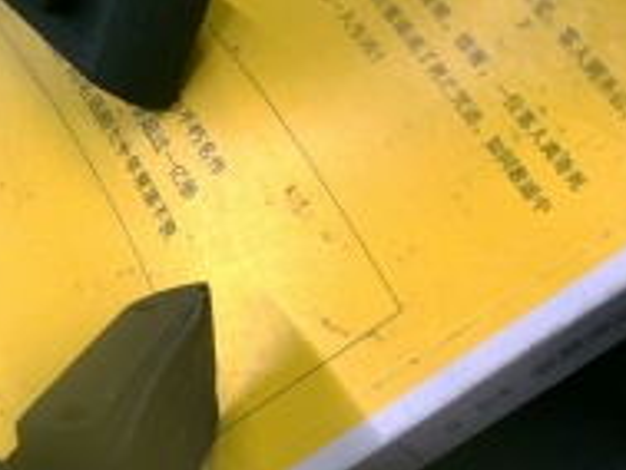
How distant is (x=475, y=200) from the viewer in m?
0.110

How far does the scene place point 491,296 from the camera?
10.6 cm

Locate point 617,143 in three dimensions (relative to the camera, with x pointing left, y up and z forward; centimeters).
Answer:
(-4.5, 1.3, 10.3)

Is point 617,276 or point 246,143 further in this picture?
point 246,143

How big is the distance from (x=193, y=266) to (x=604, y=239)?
0.066m

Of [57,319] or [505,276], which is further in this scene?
[57,319]

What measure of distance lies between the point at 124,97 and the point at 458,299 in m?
0.063

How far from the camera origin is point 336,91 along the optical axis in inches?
4.56

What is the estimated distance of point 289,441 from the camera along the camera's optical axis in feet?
0.373

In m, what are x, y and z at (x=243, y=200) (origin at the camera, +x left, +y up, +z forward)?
(0.011, 0.005, 0.120)

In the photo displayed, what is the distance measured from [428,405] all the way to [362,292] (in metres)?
0.020

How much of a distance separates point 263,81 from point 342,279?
0.117 ft

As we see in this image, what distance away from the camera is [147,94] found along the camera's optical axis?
0.123m

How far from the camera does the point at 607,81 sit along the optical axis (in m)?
0.105

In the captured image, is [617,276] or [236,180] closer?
[617,276]

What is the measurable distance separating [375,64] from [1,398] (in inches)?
3.76

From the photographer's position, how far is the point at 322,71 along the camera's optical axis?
117 mm

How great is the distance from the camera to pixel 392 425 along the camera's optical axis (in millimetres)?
107

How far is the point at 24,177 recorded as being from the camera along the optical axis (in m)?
0.143

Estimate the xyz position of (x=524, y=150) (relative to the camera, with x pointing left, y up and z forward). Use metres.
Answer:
(-0.033, 0.013, 0.109)

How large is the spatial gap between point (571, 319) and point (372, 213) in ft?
0.110
